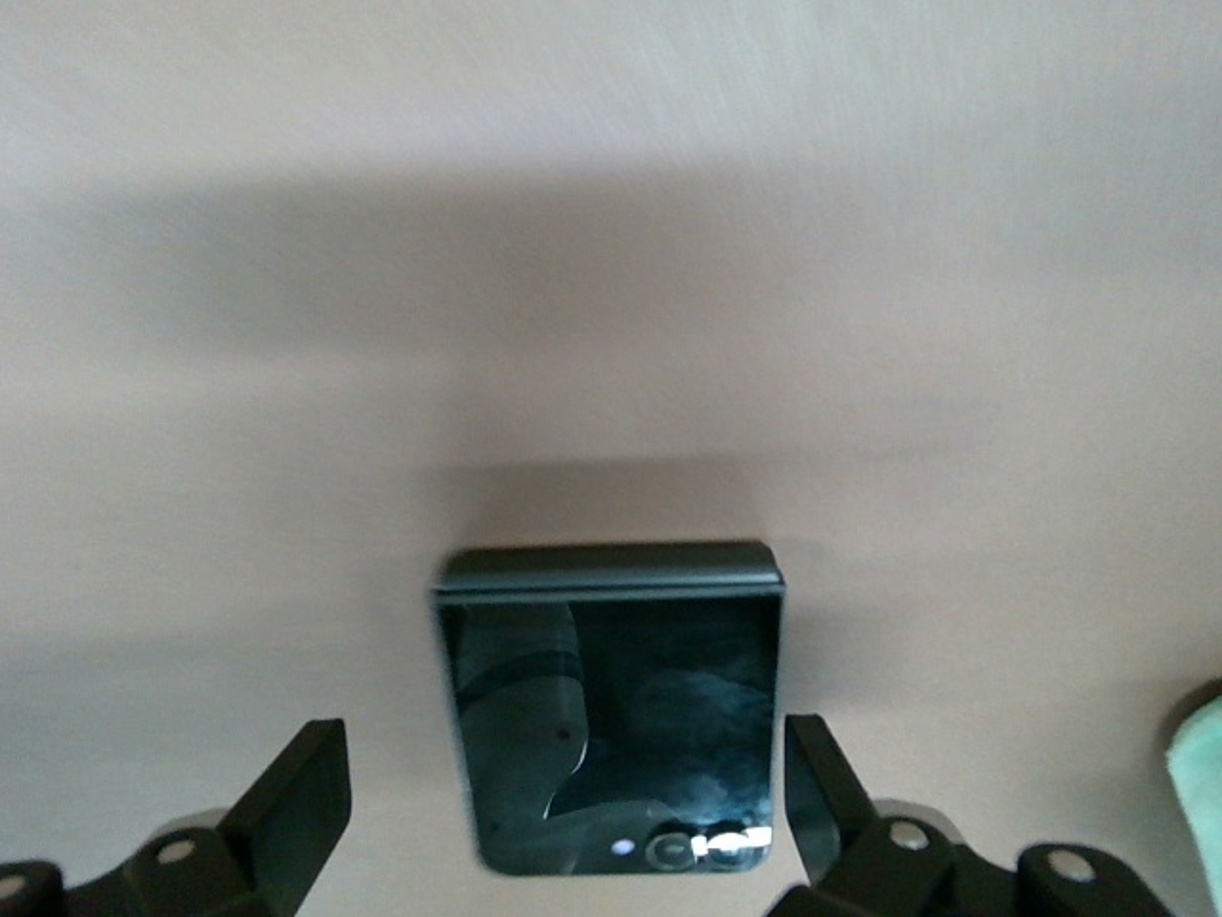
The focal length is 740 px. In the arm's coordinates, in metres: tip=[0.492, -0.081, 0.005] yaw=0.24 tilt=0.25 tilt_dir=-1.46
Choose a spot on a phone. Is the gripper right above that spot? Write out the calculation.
Phone: at (615, 705)
Going straight down, the gripper lands at: (566, 730)
Offset right in the picture ≈ 0.010 m
Offset up in the picture ≈ 0.009 m
Picture right, in the arm's axes = (cos(yaw), sin(yaw)) = (cos(0.24), sin(0.24)) = (0.971, 0.238)
Picture up, in the arm's axes = (-sin(yaw), cos(yaw)) = (-0.238, 0.971)
Move = offset right × picture right + offset up × picture up = 0.010 × (0.971, 0.238) + 0.009 × (-0.238, 0.971) = (0.008, 0.011) m
New position = tip + move = (0.492, -0.081) + (0.008, 0.011) = (0.500, -0.070) m
Distance to move = √(0.008² + 0.011²) = 0.014 m
Lined up (within 0.02 m)? 0.014 < 0.02, so yes
